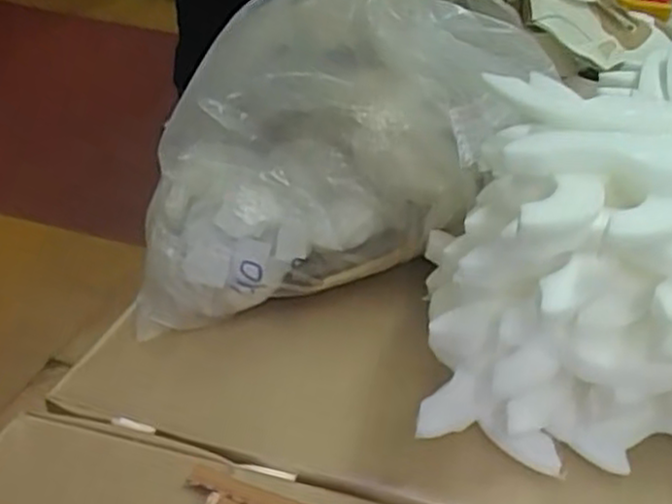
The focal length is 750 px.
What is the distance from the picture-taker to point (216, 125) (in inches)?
21.17

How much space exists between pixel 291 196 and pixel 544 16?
0.382 metres

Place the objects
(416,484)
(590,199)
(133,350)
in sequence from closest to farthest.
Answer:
1. (590,199)
2. (416,484)
3. (133,350)

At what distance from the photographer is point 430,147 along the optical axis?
53.8 cm

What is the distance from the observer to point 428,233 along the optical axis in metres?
0.584

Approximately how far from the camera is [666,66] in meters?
0.668

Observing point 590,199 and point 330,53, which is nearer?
point 590,199

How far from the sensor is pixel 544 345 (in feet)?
1.397

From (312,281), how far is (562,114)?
21.8 cm

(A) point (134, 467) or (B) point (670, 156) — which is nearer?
(B) point (670, 156)

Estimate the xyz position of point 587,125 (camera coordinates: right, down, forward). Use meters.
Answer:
(0.154, -0.077, 0.444)

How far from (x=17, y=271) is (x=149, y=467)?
140.1cm

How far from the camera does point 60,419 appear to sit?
48.2cm

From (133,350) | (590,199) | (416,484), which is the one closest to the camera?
(590,199)

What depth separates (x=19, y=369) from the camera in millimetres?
1598

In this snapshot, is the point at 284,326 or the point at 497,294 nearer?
the point at 497,294

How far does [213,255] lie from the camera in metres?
0.530

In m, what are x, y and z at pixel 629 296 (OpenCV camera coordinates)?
(0.168, 0.026, 0.417)

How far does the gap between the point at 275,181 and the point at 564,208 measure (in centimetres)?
22.8

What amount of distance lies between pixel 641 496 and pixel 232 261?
30.4 centimetres

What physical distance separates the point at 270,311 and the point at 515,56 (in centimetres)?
26.4

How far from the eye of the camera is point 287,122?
57.6 cm

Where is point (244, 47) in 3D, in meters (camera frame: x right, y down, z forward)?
(-0.066, -0.149, 0.547)
